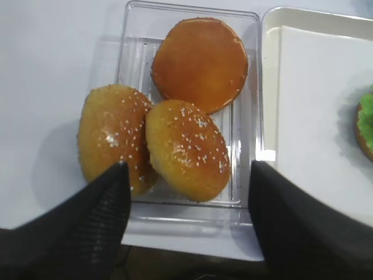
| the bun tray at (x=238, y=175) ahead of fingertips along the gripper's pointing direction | 5 inches |
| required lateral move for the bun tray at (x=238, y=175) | right |
